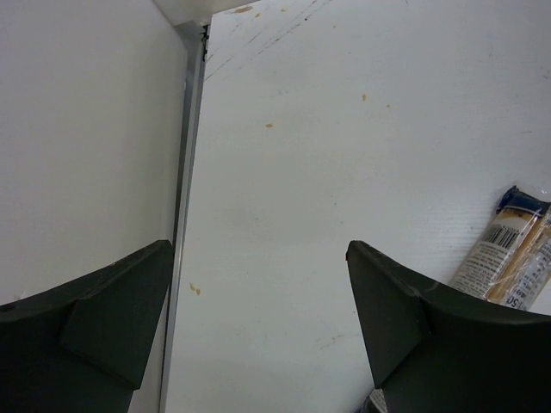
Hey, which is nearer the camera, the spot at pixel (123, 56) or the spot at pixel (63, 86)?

Weighing the spot at pixel (123, 56) against the spot at pixel (63, 86) for camera distance, the nearer is the spot at pixel (63, 86).

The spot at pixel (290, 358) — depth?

The spot at pixel (290, 358) has a depth from the camera of 35.7 cm.

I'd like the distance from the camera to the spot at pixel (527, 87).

The camera is separated from the spot at pixel (527, 87) by 35.0 cm.

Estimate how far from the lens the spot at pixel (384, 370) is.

Looking through the camera, the spot at pixel (384, 370) is about 10.4 cm away.

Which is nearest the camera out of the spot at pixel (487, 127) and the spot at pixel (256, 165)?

Comparing the spot at pixel (487, 127) and the spot at pixel (256, 165), the smaller distance from the camera belongs to the spot at pixel (487, 127).

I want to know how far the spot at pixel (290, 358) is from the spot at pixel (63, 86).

The spot at pixel (290, 358) and the spot at pixel (63, 86) sit about 38.1 cm from each other.

